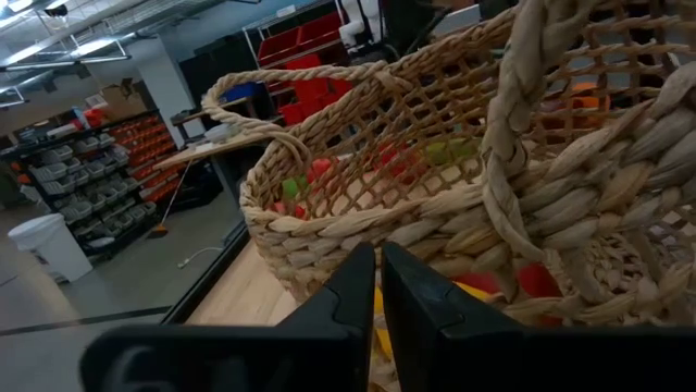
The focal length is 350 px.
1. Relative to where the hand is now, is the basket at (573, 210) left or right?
Right
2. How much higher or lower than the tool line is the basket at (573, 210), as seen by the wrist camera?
Up 0.8 in
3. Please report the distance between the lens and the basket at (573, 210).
3.7 in
